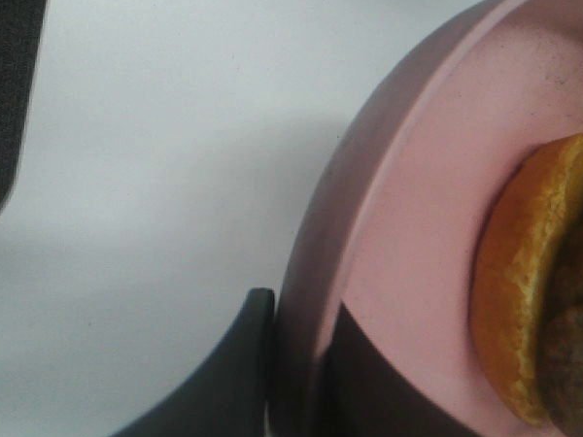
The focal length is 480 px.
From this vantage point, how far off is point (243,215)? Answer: roughly 26.4 centimeters
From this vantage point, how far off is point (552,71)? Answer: roughly 15.4 centimeters
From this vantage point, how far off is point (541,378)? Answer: roughly 15.1 centimeters
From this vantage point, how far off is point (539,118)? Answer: roughly 16.0 centimeters
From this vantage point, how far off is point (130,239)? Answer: roughly 23.6 centimeters
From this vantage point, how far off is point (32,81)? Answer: roughly 20.2 centimeters
